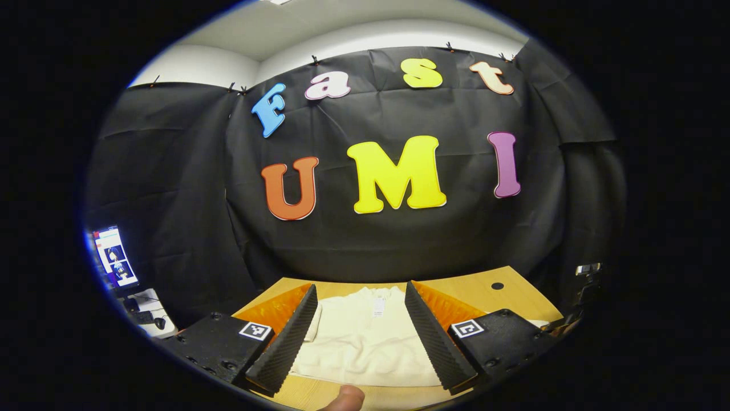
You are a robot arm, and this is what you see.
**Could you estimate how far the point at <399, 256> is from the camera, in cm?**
66.1 centimeters

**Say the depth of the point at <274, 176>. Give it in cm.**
73.2 centimeters

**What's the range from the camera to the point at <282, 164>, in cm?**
72.3 centimeters

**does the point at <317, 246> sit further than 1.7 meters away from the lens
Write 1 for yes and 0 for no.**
0

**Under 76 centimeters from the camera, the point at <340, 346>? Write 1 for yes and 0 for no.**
1

